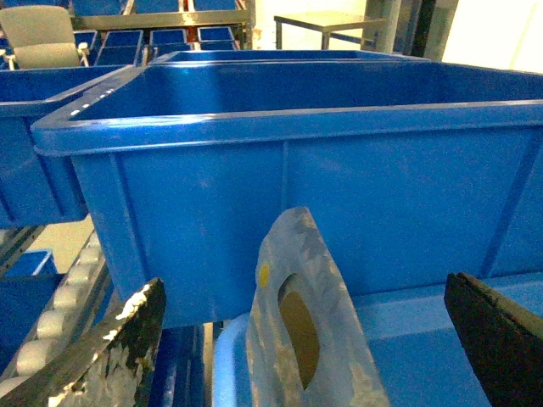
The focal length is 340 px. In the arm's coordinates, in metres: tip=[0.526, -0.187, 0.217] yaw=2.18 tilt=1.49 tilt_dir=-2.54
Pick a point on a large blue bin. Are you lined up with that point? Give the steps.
Large blue bin: pixel (408, 157)
Spot straight below the gripper: (306, 327)
Gap right in the picture ≈ 0.082 m
Gap up in the picture ≈ 0.143 m
Picture right, in the arm's axes = (cos(yaw), sin(yaw)) = (cos(2.18), sin(2.18)) = (-0.572, 0.820)
Picture up, in the arm's axes = (-sin(yaw), cos(yaw)) = (-0.820, -0.572)
Move = gap right * picture right + gap up * picture up = 0.082 * (-0.572, 0.820) + 0.143 * (-0.820, -0.572) = (-0.164, -0.015) m
Goal = tip + move = (0.526, -0.187) + (-0.164, -0.015) = (0.362, -0.202) m
Length of the move = sqrt((-0.164)^2 + (-0.015)^2) = 0.165 m
Lined up (within 0.02 m)? 0.165 >= 0.02, so no
